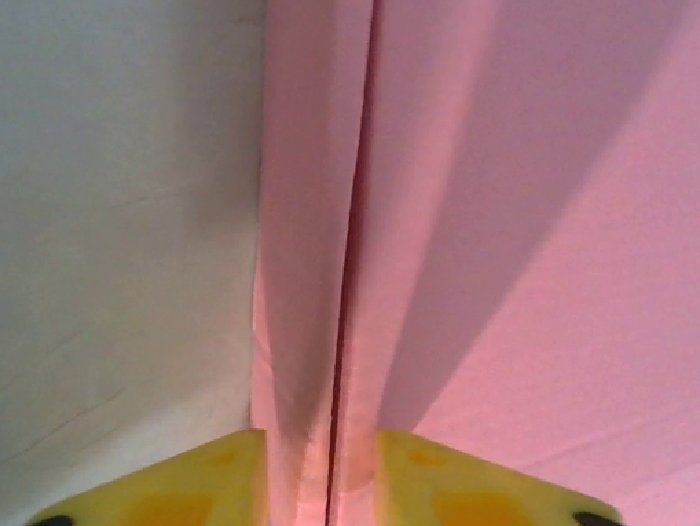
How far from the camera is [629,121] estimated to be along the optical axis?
137 millimetres

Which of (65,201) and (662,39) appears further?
(662,39)

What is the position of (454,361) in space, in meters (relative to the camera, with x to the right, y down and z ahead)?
(0.024, 0.023, 0.129)

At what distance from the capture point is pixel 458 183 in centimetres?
11.1

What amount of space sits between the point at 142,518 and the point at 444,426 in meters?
0.085

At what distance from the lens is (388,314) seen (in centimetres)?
11.1

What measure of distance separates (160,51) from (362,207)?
0.042 metres

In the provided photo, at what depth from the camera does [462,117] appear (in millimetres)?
106

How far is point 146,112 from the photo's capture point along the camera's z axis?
0.080 meters

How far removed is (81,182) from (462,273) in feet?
0.261

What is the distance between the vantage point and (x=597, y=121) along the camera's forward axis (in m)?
0.131

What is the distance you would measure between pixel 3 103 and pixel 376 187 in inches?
2.33

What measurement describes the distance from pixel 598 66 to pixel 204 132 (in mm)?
92

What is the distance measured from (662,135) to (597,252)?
0.035 m

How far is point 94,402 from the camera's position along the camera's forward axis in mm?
88

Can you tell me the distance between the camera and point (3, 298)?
7.4cm

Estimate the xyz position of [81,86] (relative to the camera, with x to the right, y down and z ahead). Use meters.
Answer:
(-0.037, -0.025, 0.072)

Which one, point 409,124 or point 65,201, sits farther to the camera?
point 409,124

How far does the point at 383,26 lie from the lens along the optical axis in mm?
88

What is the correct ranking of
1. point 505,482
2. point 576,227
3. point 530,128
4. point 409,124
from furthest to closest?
point 576,227 → point 530,128 → point 409,124 → point 505,482

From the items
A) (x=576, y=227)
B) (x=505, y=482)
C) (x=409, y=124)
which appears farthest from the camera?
(x=576, y=227)

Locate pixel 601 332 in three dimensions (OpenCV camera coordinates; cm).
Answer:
(7.3, 2.0, 16.1)

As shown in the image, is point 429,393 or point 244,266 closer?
point 244,266
